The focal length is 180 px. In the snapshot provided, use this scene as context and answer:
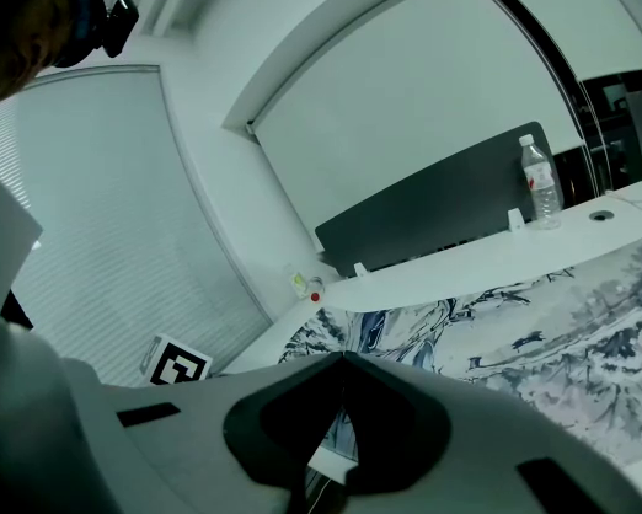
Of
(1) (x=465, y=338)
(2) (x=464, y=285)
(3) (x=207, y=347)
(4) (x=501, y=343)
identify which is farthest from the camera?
(3) (x=207, y=347)

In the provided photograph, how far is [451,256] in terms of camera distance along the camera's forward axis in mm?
441

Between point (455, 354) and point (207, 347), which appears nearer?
point (455, 354)

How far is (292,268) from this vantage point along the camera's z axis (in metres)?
0.83

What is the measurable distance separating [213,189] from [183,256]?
31.0cm

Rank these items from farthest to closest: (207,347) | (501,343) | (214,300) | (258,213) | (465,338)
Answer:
(258,213) → (214,300) → (207,347) → (465,338) → (501,343)

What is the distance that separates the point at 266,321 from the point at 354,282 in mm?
414

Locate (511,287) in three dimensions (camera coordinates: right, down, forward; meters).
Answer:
(0.321, 0.052, 0.221)

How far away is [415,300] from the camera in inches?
14.50

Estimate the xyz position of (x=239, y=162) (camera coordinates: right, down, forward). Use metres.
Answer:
(-0.421, -0.472, 0.862)

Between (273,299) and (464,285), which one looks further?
(273,299)

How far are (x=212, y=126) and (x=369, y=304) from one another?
44.07 inches

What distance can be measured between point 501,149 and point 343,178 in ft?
1.89

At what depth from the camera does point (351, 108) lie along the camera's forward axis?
61.7cm

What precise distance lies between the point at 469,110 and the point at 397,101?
0.25 metres

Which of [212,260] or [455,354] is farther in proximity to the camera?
[212,260]

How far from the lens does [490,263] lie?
309 millimetres

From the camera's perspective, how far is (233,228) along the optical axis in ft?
2.50

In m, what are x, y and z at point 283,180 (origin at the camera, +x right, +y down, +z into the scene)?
(-0.201, -0.400, 0.935)

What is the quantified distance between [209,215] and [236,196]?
0.16 m

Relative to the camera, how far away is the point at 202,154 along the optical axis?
0.74 meters

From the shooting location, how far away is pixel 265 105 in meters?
0.81

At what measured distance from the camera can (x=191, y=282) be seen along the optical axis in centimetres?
62.1
